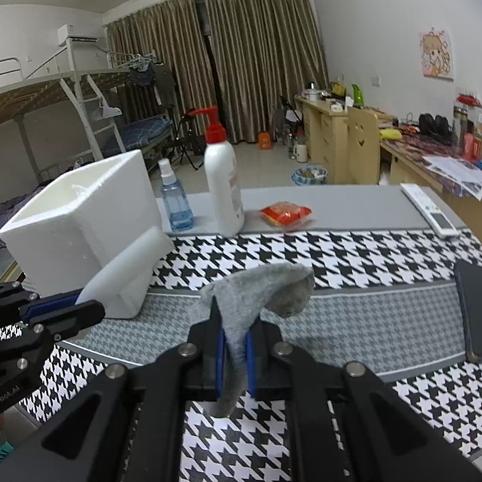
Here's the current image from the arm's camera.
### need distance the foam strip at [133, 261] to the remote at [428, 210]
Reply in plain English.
Estimated: 467 mm.

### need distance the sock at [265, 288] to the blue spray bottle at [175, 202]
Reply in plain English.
Estimated: 319 mm.

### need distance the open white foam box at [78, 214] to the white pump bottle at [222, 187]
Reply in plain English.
Estimated: 198 mm.

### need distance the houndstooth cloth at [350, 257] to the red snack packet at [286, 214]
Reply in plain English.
Estimated: 120 mm.

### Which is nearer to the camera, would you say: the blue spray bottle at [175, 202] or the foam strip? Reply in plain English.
The closer one is the foam strip.

